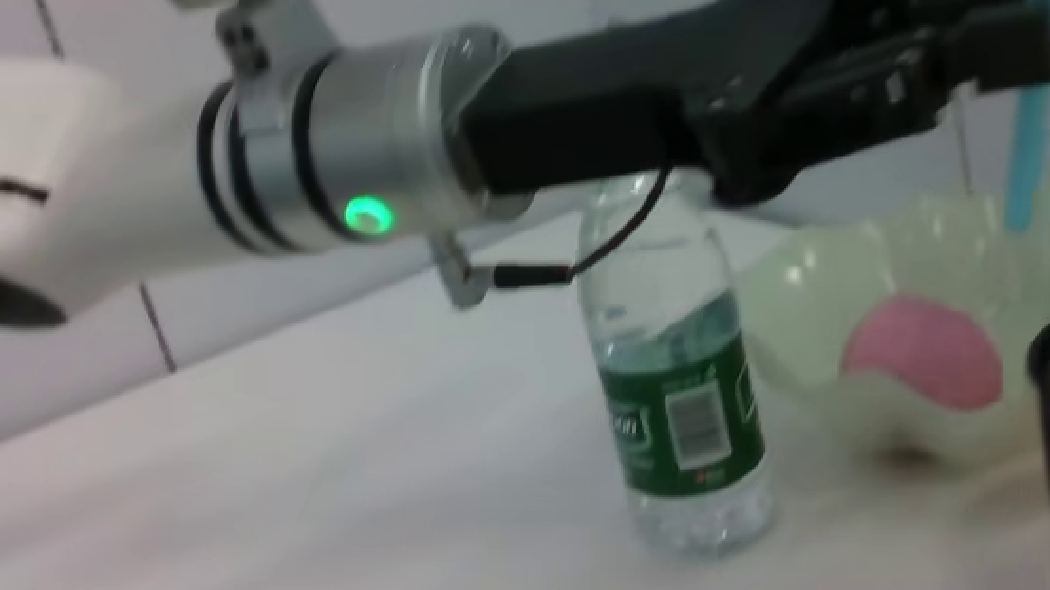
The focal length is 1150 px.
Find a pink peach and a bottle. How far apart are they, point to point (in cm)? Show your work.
Pink peach: at (925, 355), depth ≈ 46.4 cm
Bottle: at (678, 389), depth ≈ 43.6 cm
Offset across the image ≈ 10.1 cm
Depth offset = 46.4 - 43.6 = 2.8 cm
Distance = sqrt(offset across the image^2 + depth offset^2) = sqrt(10.1^2 + 2.8^2) = 10.5 cm
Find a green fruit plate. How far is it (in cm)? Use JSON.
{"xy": [836, 276], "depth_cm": 59.7}
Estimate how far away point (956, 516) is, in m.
0.443
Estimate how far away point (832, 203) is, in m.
0.767
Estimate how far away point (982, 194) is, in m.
0.601
